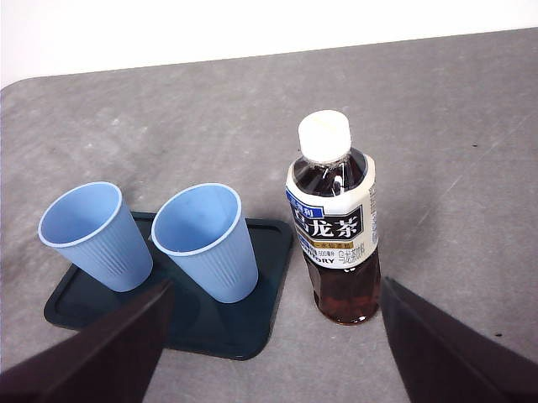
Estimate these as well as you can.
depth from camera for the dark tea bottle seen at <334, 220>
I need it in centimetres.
Estimated at 24.1 centimetres.
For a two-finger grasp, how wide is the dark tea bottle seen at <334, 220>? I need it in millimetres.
It measures about 56 millimetres.
